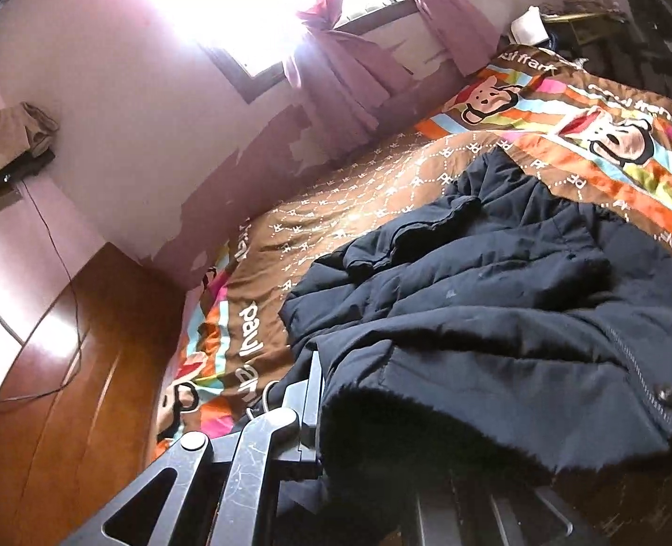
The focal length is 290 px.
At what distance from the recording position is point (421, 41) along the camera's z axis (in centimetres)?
93.2

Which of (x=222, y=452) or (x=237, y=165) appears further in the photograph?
(x=237, y=165)

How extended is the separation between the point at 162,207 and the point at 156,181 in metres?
0.12

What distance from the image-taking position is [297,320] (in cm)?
43.0

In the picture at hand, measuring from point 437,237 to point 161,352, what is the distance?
3.223ft

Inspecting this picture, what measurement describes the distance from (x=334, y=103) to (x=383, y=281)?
86.2 cm

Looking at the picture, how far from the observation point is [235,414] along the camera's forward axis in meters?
0.49

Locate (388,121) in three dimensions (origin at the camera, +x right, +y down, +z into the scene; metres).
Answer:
(0.211, -0.611, 1.039)

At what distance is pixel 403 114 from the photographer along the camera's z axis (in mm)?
1051

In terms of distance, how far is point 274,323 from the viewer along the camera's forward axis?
601 mm

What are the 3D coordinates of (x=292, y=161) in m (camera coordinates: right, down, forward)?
(-0.176, -0.457, 1.119)

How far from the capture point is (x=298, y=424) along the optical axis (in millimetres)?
78

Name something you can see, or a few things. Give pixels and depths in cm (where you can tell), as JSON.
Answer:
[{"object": "brown bedspread", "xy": [355, 212], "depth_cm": 69.3}, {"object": "pink curtain", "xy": [346, 61], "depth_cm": 89.2}, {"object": "curved wooden headboard", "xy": [66, 395]}, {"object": "snap button", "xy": [669, 394]}, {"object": "pink wall", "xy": [119, 108], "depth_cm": 80.2}, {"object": "dark navy padded jacket", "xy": [496, 325]}]

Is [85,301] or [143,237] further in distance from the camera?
[143,237]

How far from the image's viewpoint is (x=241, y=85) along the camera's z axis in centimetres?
91.5

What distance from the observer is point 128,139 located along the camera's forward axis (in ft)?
2.89

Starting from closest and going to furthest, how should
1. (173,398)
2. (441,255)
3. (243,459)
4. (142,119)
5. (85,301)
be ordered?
(243,459)
(441,255)
(173,398)
(85,301)
(142,119)

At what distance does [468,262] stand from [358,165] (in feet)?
2.47
